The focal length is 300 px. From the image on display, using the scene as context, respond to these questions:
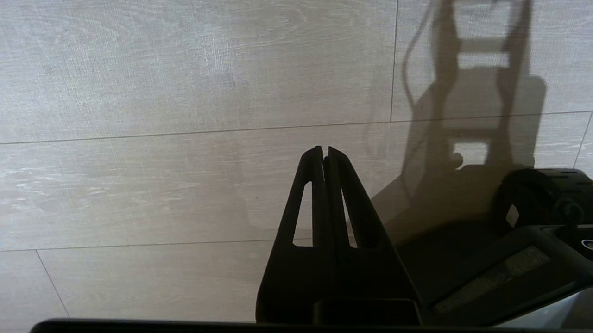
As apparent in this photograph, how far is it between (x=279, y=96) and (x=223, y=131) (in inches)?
3.76

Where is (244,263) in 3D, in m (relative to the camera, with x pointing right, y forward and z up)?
(-0.094, 0.537, -0.168)

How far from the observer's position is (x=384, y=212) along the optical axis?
49.0cm

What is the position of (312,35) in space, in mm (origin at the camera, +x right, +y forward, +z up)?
(19, 385, 172)

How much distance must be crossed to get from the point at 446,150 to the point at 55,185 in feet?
2.012

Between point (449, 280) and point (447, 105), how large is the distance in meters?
0.235

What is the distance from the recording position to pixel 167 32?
38.6 cm

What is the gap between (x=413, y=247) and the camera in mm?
489

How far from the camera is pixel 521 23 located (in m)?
0.375

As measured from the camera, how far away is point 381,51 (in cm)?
39.1

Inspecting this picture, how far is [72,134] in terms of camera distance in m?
0.446

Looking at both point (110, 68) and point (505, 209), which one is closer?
point (110, 68)

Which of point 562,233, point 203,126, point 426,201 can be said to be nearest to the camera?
point 562,233

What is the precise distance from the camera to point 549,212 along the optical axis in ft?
1.192

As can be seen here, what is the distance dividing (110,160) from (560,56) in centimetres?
64.8

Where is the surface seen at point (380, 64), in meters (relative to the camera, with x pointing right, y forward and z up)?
(0.110, 0.398, 0.140)

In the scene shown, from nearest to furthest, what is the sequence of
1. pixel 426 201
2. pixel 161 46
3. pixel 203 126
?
pixel 161 46
pixel 203 126
pixel 426 201

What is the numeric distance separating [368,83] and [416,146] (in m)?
0.119

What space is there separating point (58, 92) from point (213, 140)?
0.224 m

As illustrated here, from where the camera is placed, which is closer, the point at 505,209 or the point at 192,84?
the point at 192,84

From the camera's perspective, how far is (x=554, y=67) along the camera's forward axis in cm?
39.5

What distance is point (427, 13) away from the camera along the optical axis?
372 millimetres

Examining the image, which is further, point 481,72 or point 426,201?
point 426,201
